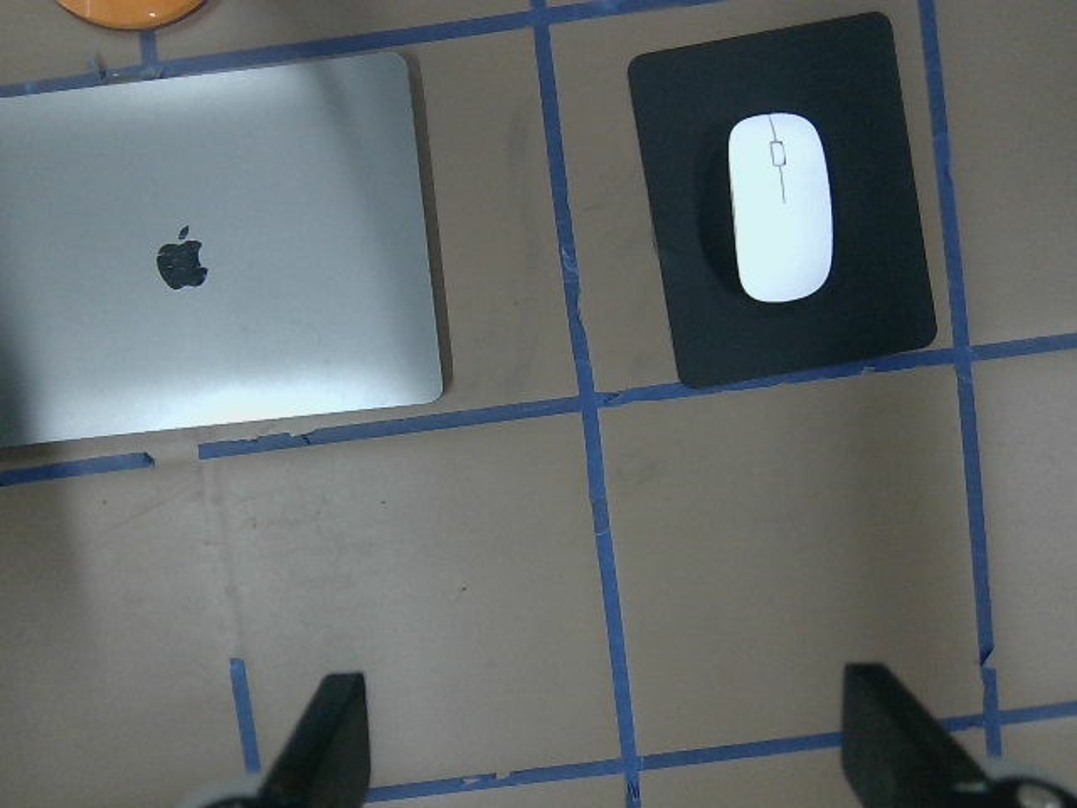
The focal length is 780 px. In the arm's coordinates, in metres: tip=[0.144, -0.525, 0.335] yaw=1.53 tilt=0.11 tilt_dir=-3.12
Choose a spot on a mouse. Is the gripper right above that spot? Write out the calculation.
Mouse: at (779, 184)
Where the gripper would land: (567, 493)
Offset right in the image ≈ 0.129 m
Offset up in the image ≈ 0.184 m
Image right, in the arm's axes = (cos(yaw), sin(yaw)) = (cos(1.53), sin(1.53)) = (0.041, 0.999)
Image up, in the arm's axes = (-sin(yaw), cos(yaw)) = (-0.999, 0.041)
Move = offset right × image right + offset up × image up = 0.129 × (0.041, 0.999) + 0.184 × (-0.999, 0.041) = (-0.179, 0.136) m
Goal = tip + move = (0.144, -0.525) + (-0.179, 0.136) = (-0.035, -0.389) m
Distance to move = √((-0.179)² + 0.136²) = 0.225 m
Lined up (within 0.02 m)? 0.225 ≥ 0.02, so no
